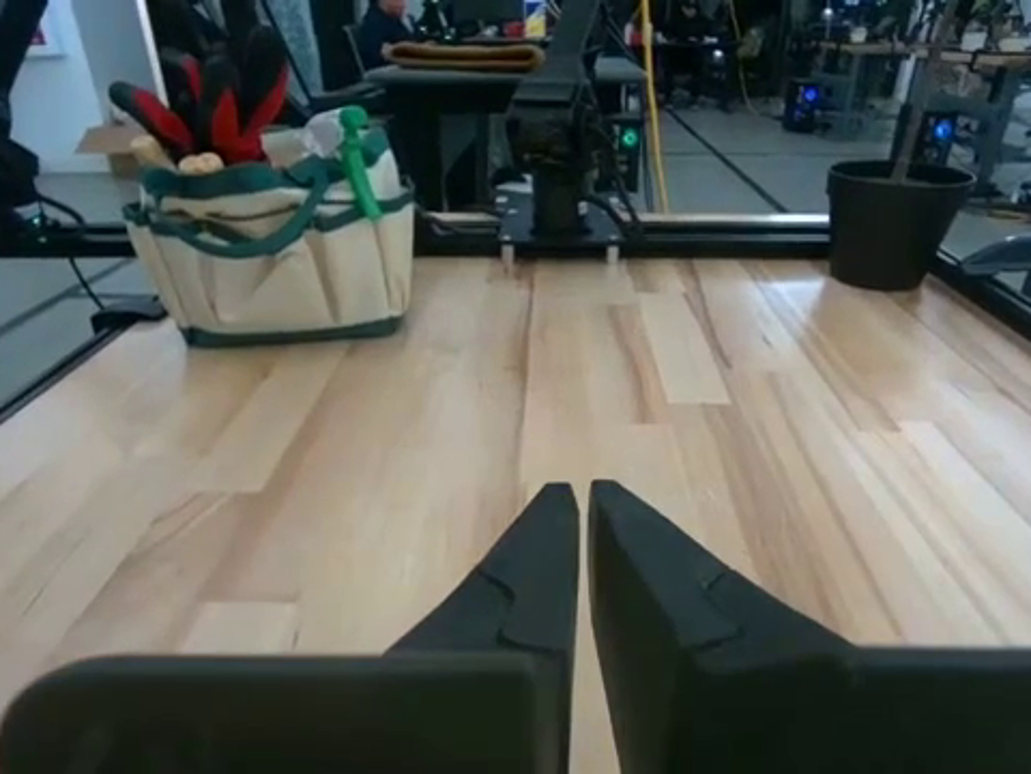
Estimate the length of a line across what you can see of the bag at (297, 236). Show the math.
Actual span: about 19.6 cm
Edges: (136, 248), (410, 228)
Span in the image = sqrt((410 - 136)^2 + (248 - 228)^2) = 275 px
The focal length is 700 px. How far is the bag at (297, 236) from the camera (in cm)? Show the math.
Depth = focal length * actual span / span in the image = 700 * 19.6 / 275 = 49.9 cm
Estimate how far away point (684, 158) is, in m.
5.36
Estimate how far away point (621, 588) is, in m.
0.08
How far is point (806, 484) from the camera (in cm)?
37.2
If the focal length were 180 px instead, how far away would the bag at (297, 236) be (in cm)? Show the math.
Depth = focal length * actual span / span in the image = 180 * 19.6 / 275 = 12.8 cm
